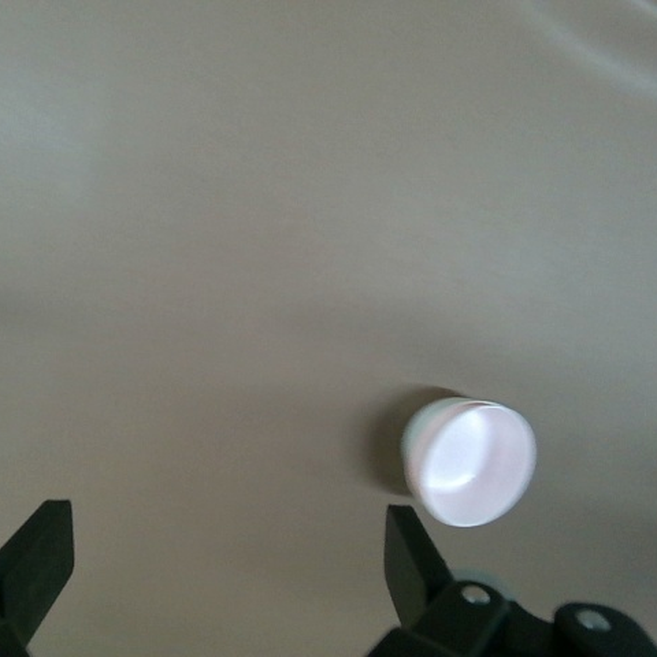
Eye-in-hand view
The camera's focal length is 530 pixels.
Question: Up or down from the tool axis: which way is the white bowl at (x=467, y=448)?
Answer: Shift down.

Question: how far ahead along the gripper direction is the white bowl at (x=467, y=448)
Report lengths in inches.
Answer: 12.6 in more.

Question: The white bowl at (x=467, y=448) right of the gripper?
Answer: yes

